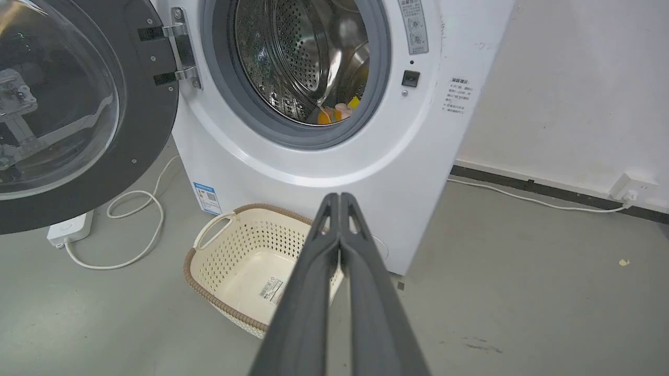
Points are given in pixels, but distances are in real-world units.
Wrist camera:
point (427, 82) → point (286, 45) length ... 58.1 cm
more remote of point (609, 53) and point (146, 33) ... point (609, 53)
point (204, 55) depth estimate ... 46.9 cm
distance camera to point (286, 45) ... 79.0 cm
